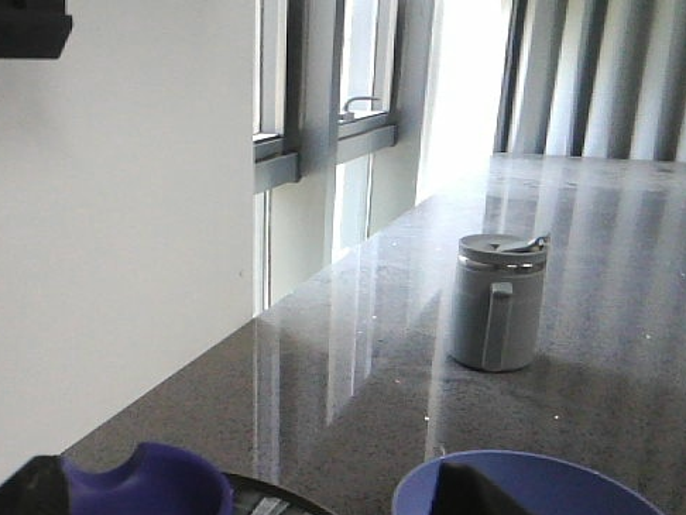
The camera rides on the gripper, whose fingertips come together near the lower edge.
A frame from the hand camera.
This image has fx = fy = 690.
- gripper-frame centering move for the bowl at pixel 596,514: 20 cm to the right, 18 cm down.
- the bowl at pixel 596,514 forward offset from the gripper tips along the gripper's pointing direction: 24 cm.
